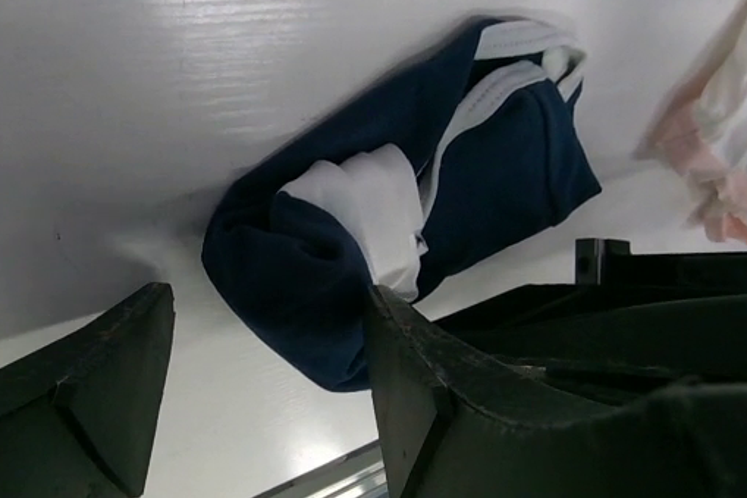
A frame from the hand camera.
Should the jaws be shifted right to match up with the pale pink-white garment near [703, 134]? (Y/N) Y
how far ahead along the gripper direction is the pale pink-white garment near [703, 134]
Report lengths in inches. 3.6 in
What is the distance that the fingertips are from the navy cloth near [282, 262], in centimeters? 1.4 cm
